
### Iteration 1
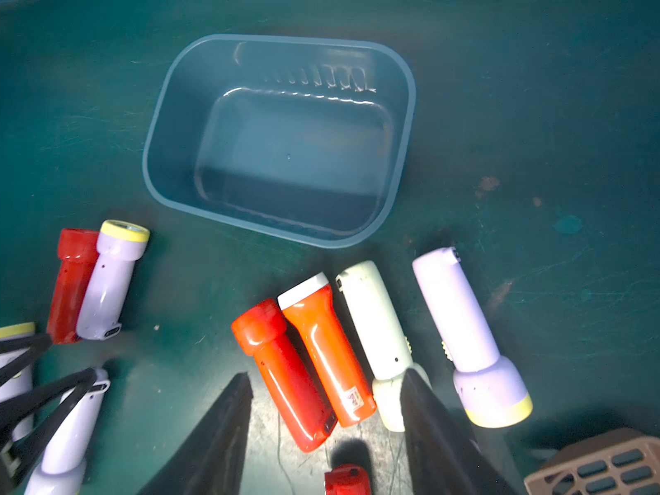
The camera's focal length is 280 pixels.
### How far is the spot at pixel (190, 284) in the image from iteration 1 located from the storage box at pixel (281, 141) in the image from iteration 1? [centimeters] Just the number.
18.3


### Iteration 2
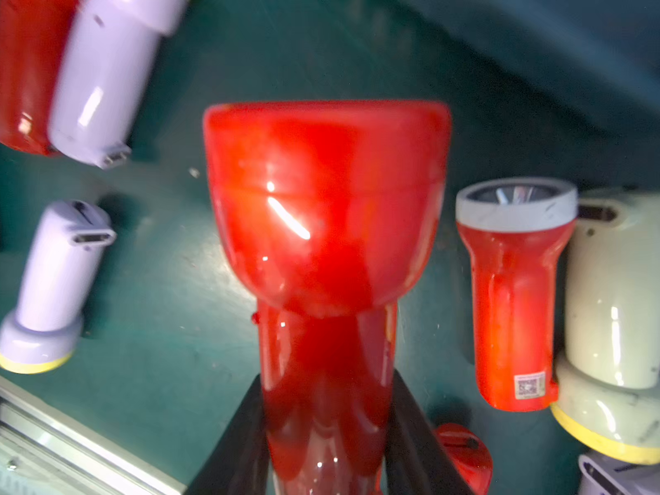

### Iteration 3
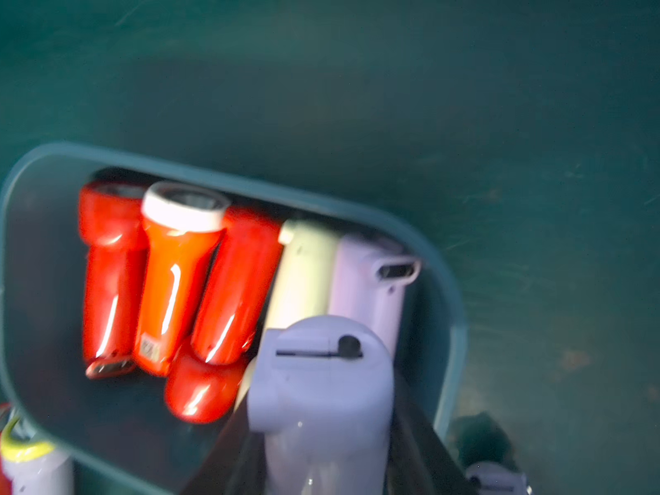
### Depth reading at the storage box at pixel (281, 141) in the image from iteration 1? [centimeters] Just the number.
30.8


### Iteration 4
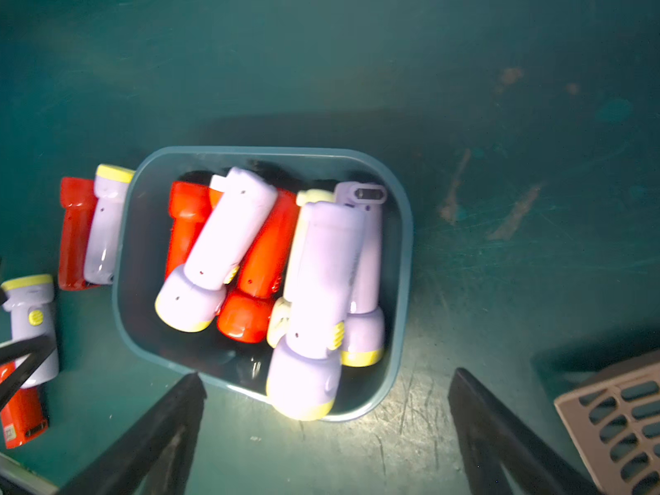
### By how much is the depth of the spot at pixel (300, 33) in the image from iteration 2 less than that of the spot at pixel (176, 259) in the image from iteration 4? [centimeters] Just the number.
8.2

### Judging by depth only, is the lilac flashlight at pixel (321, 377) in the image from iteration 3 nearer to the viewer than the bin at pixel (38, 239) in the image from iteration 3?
Yes.

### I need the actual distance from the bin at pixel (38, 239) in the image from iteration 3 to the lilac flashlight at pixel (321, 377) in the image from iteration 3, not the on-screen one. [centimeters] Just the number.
19.0

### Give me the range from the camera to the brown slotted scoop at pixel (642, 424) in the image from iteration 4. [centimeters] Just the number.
18.6

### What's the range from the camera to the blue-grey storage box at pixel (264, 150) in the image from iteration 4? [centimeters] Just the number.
19.3

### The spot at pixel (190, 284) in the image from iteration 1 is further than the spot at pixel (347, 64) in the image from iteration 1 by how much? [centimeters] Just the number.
5.4

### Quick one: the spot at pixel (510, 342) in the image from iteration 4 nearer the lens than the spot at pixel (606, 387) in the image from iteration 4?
No.

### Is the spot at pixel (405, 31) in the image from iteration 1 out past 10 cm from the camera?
Yes.

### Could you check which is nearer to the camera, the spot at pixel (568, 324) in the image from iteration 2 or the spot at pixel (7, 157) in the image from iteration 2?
spot at pixel (568, 324) in the image from iteration 2

